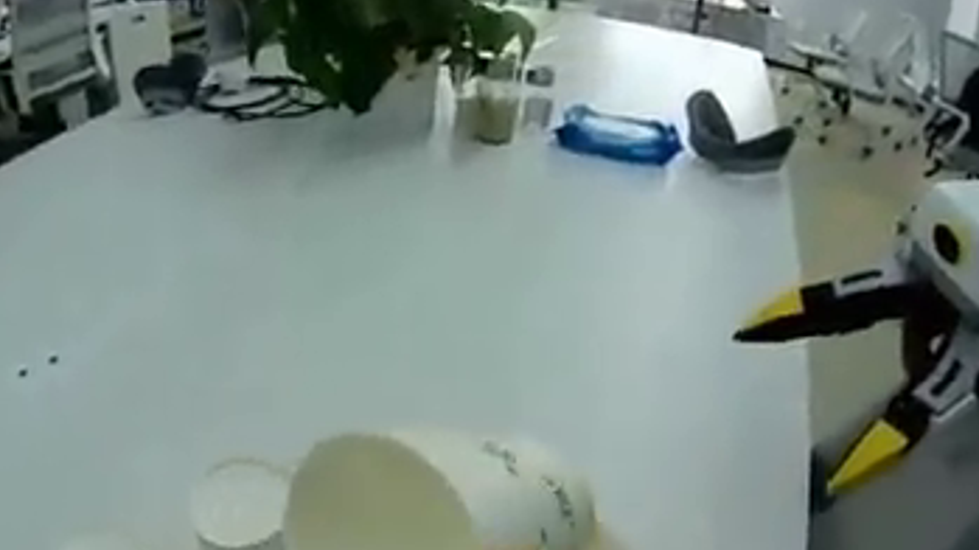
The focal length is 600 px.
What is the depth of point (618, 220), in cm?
66.2
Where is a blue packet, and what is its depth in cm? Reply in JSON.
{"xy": [598, 136], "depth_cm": 79.9}
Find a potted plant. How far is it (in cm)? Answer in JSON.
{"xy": [368, 12], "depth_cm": 64.6}
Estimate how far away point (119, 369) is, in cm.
42.7
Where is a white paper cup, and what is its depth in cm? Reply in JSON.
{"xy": [481, 489], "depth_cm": 13.6}
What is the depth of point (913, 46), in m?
3.275
